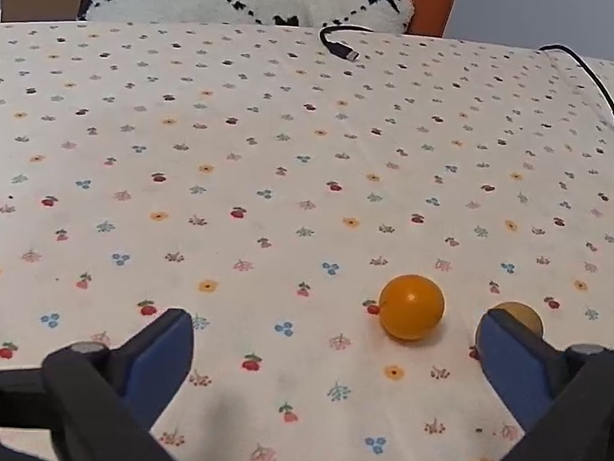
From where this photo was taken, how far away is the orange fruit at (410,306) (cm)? I'd say 21.6 cm.
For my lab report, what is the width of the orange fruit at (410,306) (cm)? About 2.5 cm.
